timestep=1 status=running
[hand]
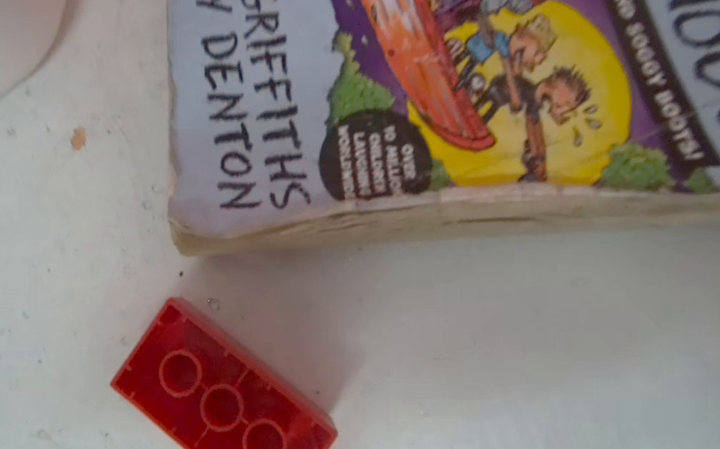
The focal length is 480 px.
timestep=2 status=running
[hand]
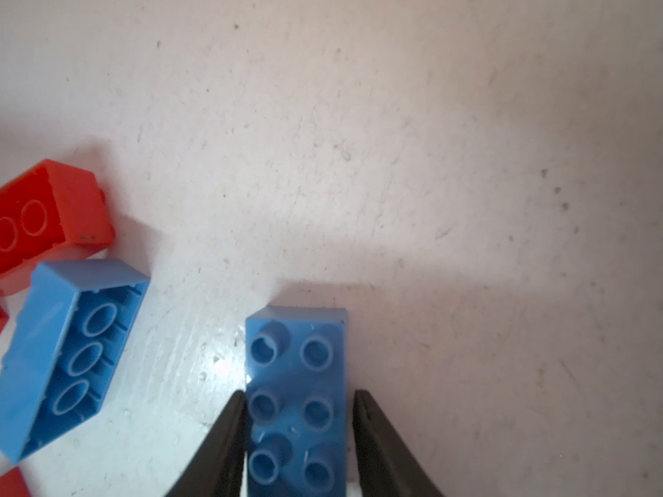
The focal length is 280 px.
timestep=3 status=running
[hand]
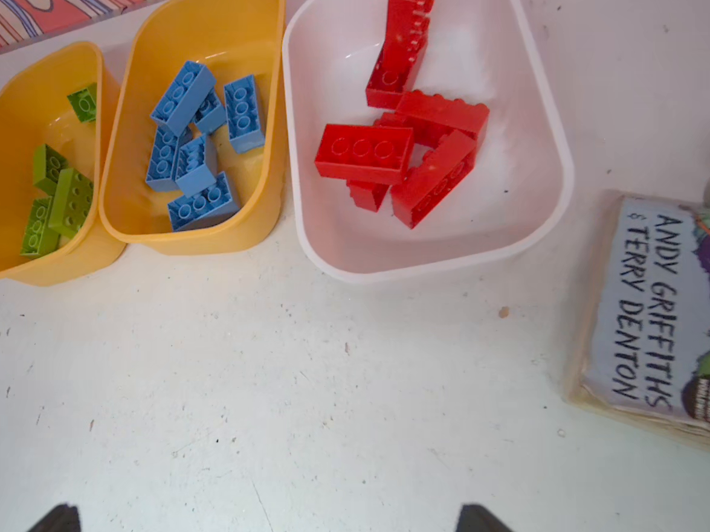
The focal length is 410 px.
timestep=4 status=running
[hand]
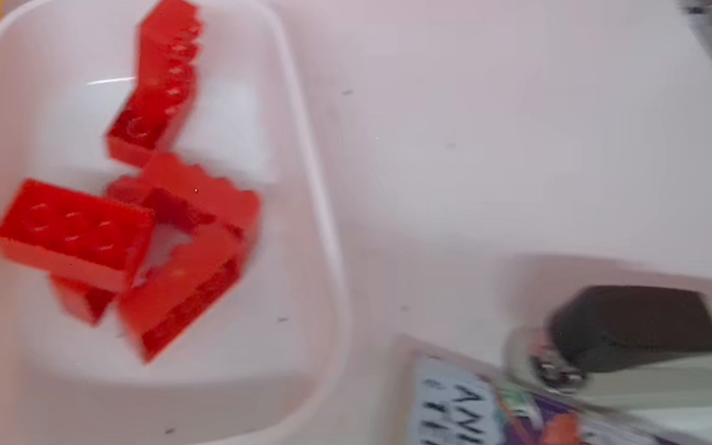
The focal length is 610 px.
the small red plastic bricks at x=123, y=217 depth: 26.4 cm
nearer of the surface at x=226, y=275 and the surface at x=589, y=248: the surface at x=226, y=275
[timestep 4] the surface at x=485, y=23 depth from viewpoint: 46.0 cm
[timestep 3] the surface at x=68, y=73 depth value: 42.3 cm
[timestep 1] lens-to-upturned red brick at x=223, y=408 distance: 13.9 cm
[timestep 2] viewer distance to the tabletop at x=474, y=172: 9.8 cm
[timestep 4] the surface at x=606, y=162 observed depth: 40.7 cm
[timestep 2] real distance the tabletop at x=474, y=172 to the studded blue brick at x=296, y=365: 8.2 cm
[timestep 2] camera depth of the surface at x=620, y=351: 9.4 cm
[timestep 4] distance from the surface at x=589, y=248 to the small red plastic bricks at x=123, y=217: 25.3 cm
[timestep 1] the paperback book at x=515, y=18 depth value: 15.9 cm
